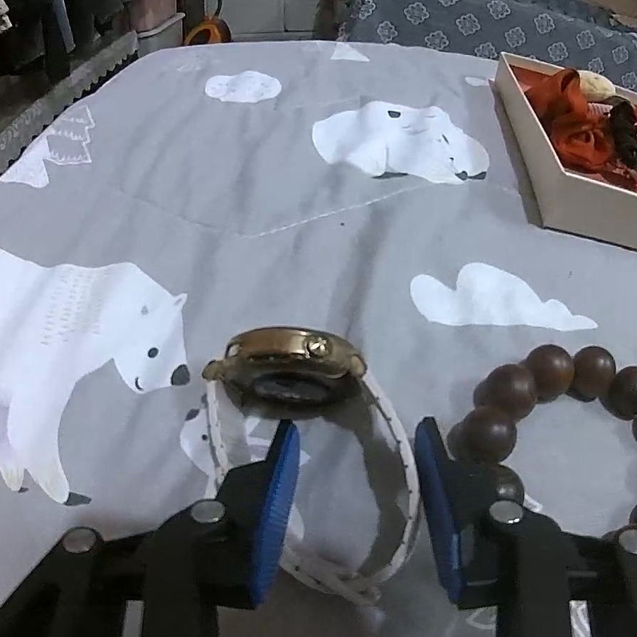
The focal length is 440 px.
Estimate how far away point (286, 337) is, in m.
0.115
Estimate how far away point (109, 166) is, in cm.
21.9
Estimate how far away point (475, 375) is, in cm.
15.3
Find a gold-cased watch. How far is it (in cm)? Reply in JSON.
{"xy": [291, 366], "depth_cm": 11.6}
